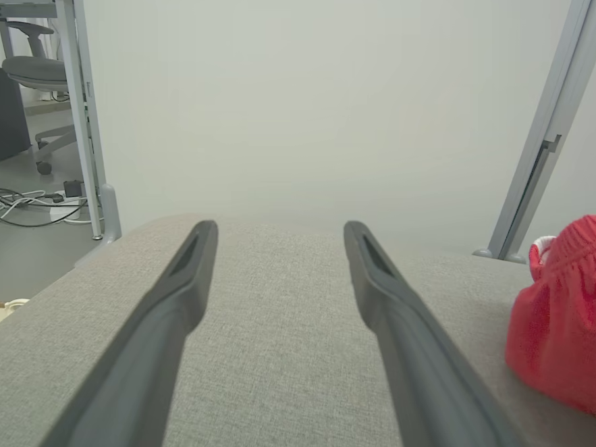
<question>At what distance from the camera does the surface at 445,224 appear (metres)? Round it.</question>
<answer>about 0.74 m</answer>
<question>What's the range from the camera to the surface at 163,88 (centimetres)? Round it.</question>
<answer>about 75 cm</answer>
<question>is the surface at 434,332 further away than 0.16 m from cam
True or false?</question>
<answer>false</answer>
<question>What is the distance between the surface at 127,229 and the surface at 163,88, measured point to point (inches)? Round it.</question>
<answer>about 17 in</answer>
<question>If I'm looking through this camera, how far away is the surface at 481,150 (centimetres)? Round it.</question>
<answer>about 66 cm</answer>
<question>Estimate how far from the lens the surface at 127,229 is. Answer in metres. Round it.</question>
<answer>about 0.95 m</answer>
